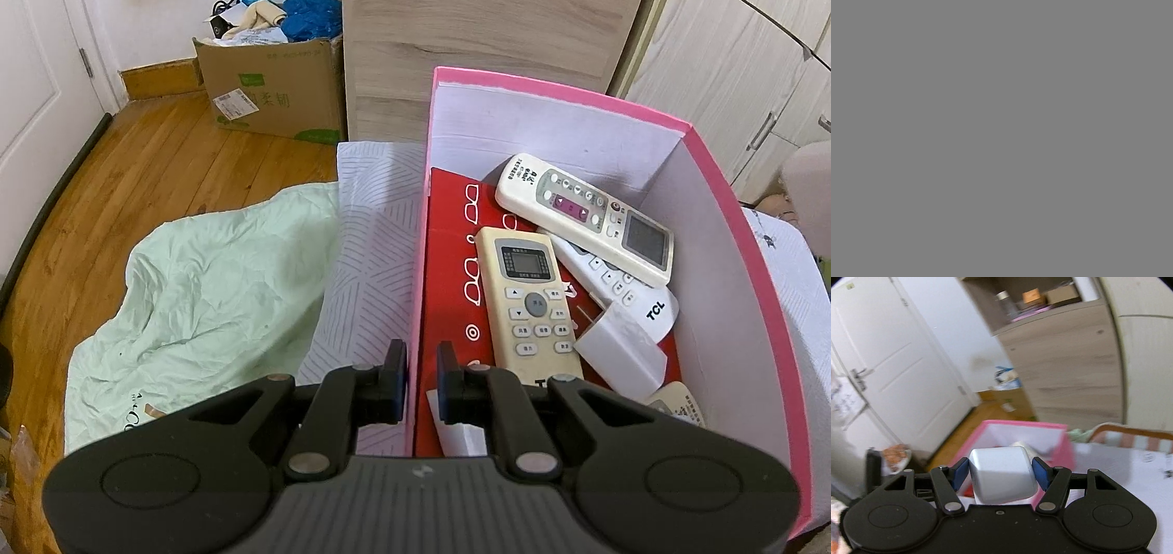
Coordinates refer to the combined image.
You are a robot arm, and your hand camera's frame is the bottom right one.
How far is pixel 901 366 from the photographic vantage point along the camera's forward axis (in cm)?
102.3

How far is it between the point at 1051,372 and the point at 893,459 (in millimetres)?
1155

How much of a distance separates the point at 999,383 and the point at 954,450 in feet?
2.042

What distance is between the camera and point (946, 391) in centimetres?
136.2

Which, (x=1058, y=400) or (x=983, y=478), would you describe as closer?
(x=983, y=478)

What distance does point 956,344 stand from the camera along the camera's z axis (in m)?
1.212

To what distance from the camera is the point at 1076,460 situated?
11.83 inches

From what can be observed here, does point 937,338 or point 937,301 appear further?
point 937,338

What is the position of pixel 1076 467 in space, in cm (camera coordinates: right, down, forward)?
(15.9, 8.6, 28.9)

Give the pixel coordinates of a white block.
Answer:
[1002, 474]

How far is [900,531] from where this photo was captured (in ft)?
0.122

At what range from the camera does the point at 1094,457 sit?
11.11 inches

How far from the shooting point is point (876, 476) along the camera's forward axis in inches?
7.05

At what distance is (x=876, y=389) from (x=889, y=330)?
51.5 cm

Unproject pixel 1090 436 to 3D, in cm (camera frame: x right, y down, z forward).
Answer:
(40.1, 4.8, 61.4)

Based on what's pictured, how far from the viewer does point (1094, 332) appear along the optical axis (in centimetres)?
35.7

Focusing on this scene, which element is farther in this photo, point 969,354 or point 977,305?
point 969,354

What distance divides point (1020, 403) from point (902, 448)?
3.005 feet
